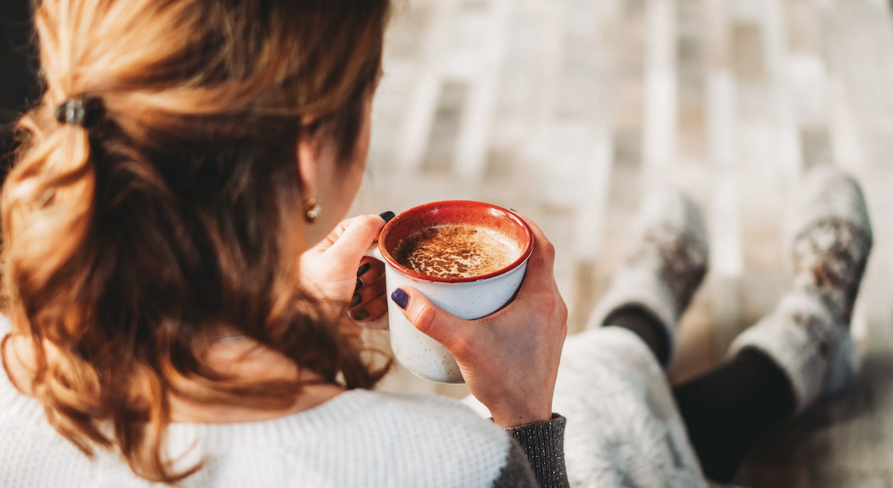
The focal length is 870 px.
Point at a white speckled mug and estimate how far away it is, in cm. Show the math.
Pixel: (447, 287)
Edges: (408, 367), (485, 204)
Apparent size = sqrt((485 - 408)^2 + (367 - 204)^2) = 180 px
Physical size: about 10.5 cm
Distance = focal length * physical size / apparent size = 870 * 10.5 / 180 = 50.8 cm
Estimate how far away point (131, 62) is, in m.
0.382
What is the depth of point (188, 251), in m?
0.403
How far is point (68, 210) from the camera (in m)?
0.394
